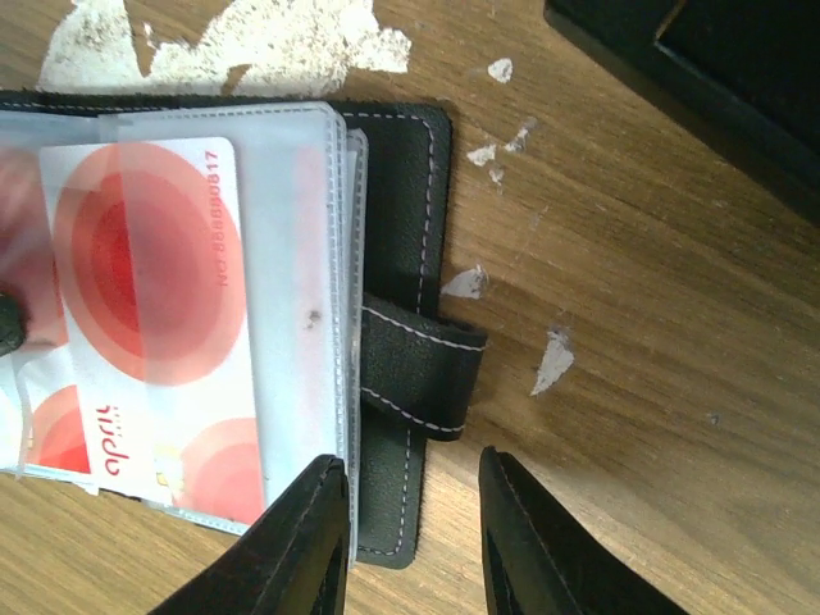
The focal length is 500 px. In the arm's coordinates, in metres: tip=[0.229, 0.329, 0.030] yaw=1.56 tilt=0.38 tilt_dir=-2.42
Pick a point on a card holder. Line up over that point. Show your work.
Card holder: pixel (419, 358)
Going straight down, the gripper lands at: (432, 448)
Error right in the image ~ 0.001 m
Error up in the image ~ 0.024 m
Image right, in the arm's axes = (cos(yaw), sin(yaw)) = (cos(1.56), sin(1.56)) = (0.011, 1.000)
Image up, in the arm's axes = (-sin(yaw), cos(yaw)) = (-1.000, 0.011)
Move = error right * image right + error up * image up = 0.001 * (0.011, 1.000) + 0.024 * (-1.000, 0.011) = (-0.024, 0.001) m
Goal = tip + move = (0.229, 0.329) + (-0.024, 0.001) = (0.205, 0.330) m
Length of the move = sqrt((-0.024)**2 + 0.001**2) = 0.024 m
Lined up before moving (within 0.02 m)? 0.024 >= 0.02, so no
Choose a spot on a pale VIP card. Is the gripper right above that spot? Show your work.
Pale VIP card: pixel (144, 214)
Going straight down, the gripper lands at: (432, 448)
Error right in the image ~ -0.060 m
Error up in the image ~ 0.051 m
Image right, in the arm's axes = (cos(yaw), sin(yaw)) = (cos(1.56), sin(1.56)) = (0.011, 1.000)
Image up, in the arm's axes = (-sin(yaw), cos(yaw)) = (-1.000, 0.011)
Move = error right * image right + error up * image up = -0.060 * (0.011, 1.000) + 0.051 * (-1.000, 0.011) = (-0.052, -0.059) m
Goal = tip + move = (0.229, 0.329) + (-0.052, -0.059) = (0.177, 0.270) m
Length of the move = sqrt((-0.052)**2 + (-0.059)**2) = 0.079 m
Lined up (within 0.02 m)? 0.079 >= 0.02, so no
